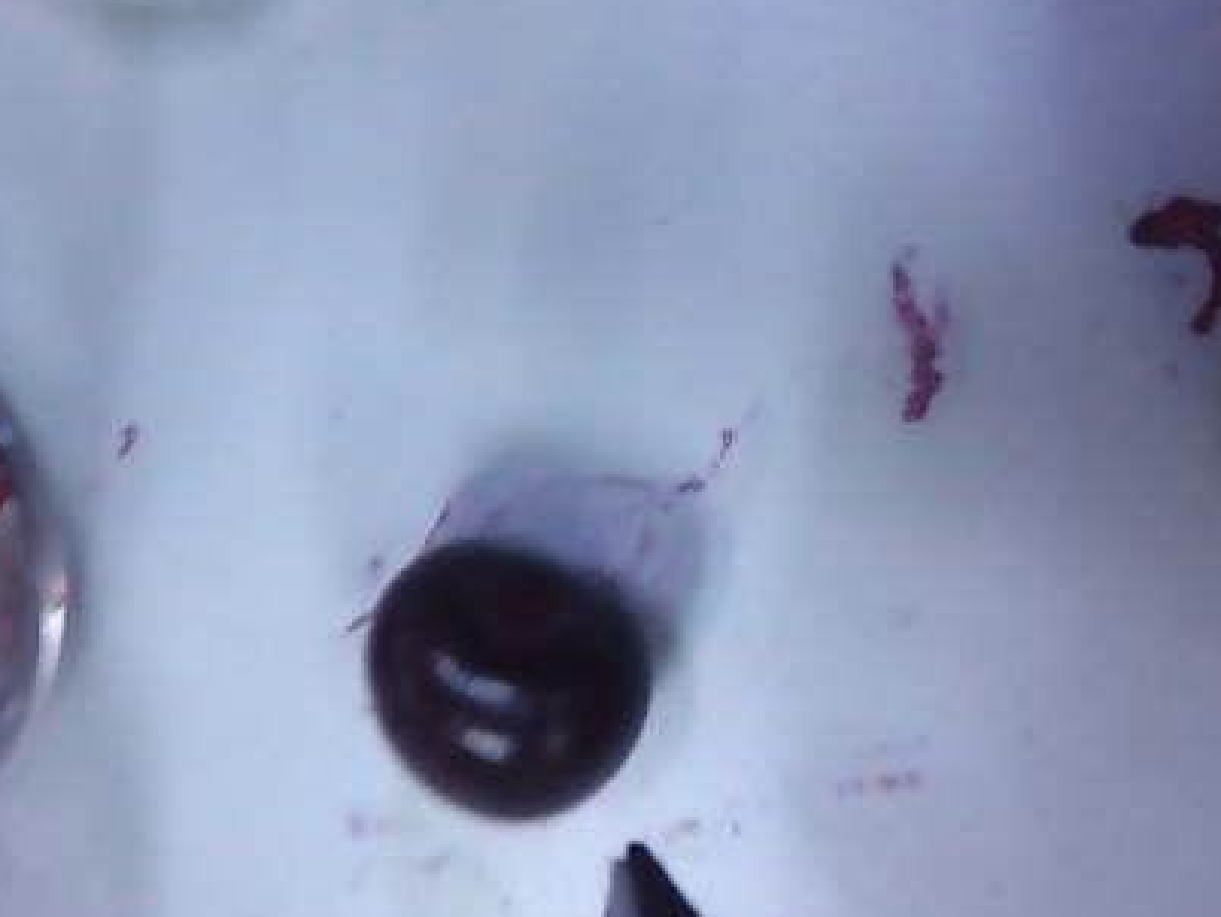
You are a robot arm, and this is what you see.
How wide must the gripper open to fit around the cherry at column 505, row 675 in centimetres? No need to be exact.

3 cm

